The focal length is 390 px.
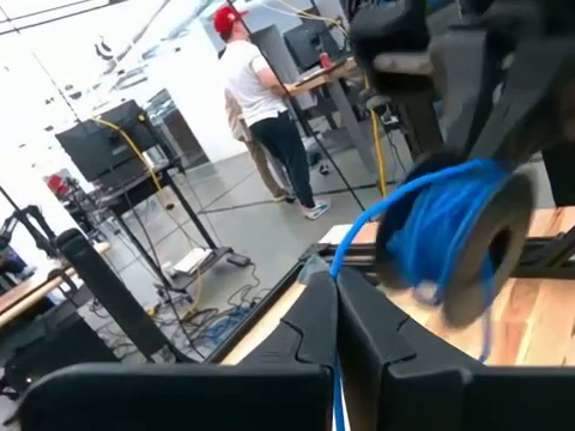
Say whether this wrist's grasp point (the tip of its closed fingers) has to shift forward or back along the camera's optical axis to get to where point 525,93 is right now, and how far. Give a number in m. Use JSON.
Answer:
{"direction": "forward", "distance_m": 0.057}

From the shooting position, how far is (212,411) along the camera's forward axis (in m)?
0.035

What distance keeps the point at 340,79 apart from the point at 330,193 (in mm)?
1005

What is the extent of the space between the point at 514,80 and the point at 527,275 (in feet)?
1.555

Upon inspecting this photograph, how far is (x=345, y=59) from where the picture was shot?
2.893 meters

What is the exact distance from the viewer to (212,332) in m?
2.410

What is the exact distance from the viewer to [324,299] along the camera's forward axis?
8.1cm

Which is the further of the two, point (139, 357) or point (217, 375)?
point (139, 357)

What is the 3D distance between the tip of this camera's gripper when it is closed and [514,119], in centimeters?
12.2

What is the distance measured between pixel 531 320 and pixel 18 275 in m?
3.284

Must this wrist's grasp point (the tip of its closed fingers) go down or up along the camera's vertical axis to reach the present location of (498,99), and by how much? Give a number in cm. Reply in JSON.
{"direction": "up", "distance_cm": 7.3}

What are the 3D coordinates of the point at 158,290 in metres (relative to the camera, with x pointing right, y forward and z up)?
(-1.106, 3.373, -0.645)

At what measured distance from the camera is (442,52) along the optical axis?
0.193 meters

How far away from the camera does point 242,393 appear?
34mm

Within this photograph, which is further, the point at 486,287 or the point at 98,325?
the point at 98,325

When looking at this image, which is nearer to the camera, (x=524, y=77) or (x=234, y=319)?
(x=524, y=77)

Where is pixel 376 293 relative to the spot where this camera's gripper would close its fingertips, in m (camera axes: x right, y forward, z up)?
(0.005, -0.025, 0.003)

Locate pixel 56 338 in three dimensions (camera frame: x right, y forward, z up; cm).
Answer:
(-134.7, 229.5, -71.9)

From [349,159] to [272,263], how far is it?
1553 mm

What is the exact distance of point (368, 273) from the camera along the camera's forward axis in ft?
2.446

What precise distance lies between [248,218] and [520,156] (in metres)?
3.894

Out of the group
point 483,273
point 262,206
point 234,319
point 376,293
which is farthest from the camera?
point 262,206

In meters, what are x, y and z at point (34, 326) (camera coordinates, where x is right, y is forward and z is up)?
(-1.554, 2.415, -0.681)

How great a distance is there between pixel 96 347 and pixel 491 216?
2.736m

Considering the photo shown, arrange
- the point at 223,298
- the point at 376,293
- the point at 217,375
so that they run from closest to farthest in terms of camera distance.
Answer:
the point at 217,375
the point at 376,293
the point at 223,298

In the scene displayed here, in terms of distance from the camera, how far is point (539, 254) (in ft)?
1.741

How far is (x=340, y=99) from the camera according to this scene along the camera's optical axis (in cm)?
299.3
